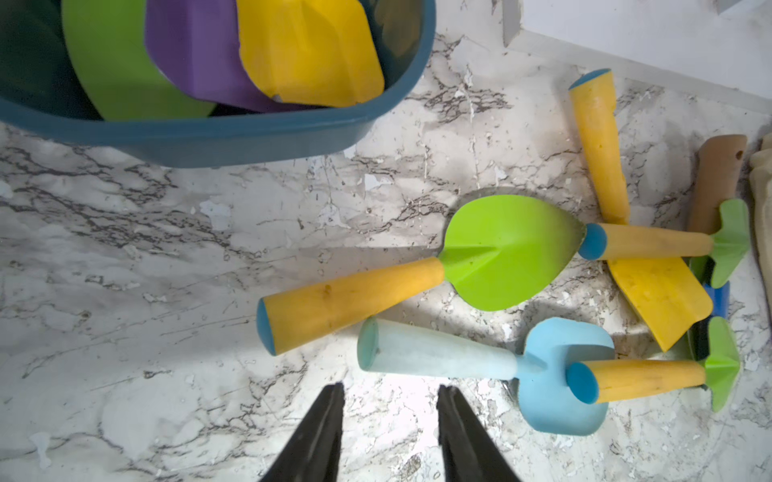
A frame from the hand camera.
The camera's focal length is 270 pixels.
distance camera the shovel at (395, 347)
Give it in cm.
It's about 13.5 centimeters away.

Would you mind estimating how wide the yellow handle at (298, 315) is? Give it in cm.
About 2.2 centimeters.

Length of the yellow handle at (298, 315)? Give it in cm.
I'd put the yellow handle at (298, 315) at 10.1 centimeters.

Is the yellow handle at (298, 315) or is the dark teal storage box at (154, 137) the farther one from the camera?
The yellow handle is the more distant one.

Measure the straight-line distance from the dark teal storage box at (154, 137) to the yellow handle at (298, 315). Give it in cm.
About 7.8 centimeters.

